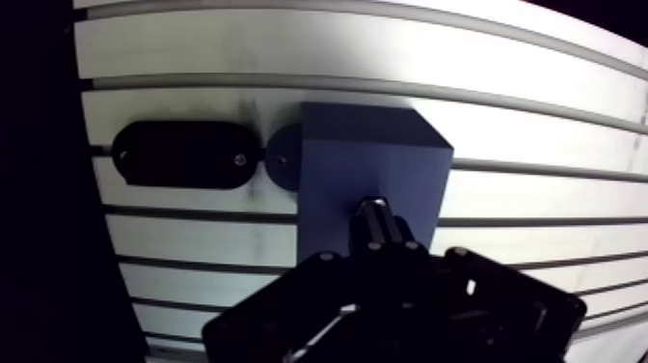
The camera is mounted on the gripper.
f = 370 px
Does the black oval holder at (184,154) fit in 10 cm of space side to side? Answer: Yep.
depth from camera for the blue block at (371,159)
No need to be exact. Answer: It's about 0.17 m away.
